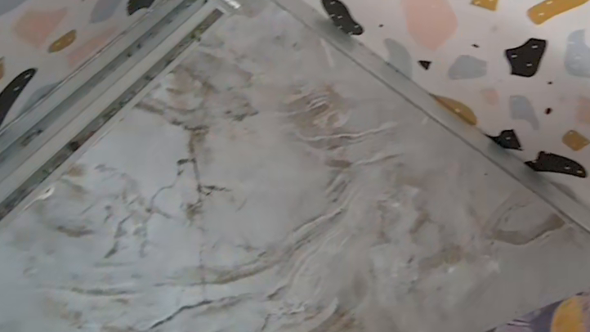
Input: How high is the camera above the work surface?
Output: The camera is at 14.2 inches.
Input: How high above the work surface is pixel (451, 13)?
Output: It's 2.7 inches up.
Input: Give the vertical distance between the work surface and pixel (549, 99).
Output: It's 2.2 inches up.
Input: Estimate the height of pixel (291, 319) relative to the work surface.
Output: It's 0.0 inches up.
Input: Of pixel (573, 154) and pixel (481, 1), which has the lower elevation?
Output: Pixel (573, 154) is lower.
